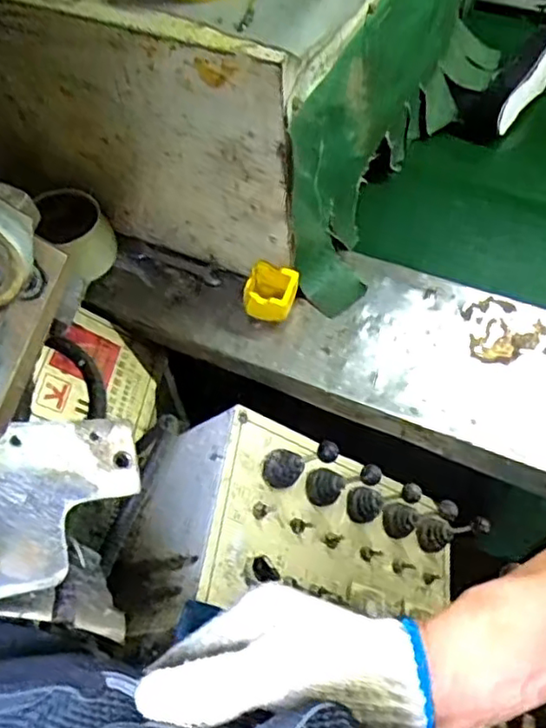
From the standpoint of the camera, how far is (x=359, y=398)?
0.800 meters

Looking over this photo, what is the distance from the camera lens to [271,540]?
0.644 m

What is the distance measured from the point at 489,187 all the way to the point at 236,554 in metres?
0.760

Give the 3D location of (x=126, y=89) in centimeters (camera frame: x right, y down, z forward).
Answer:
(-16.4, -30.8, 71.9)

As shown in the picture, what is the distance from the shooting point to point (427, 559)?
771mm

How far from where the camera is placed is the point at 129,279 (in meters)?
0.922

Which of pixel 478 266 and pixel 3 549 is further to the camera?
pixel 478 266

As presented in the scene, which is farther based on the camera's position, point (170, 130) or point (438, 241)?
point (438, 241)

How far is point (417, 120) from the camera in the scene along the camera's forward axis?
1.059 m

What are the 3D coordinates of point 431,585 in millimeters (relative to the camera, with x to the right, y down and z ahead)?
(187, 259, 755)

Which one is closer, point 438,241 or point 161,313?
point 161,313

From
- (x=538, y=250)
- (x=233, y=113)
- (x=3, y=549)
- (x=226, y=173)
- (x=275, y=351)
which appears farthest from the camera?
(x=538, y=250)

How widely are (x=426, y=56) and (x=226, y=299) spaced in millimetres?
526

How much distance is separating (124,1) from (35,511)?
1.838 ft

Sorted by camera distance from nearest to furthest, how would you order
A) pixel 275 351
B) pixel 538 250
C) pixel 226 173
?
pixel 226 173
pixel 275 351
pixel 538 250

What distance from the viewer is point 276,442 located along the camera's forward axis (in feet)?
2.250

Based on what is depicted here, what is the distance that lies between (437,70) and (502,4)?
0.366 meters

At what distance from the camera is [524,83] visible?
3.563ft

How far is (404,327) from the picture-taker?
33.41 inches

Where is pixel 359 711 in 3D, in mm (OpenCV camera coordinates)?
(38, 152, 284)

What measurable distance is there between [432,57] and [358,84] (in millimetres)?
272

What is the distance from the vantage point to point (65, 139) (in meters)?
0.839

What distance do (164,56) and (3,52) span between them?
23.8cm
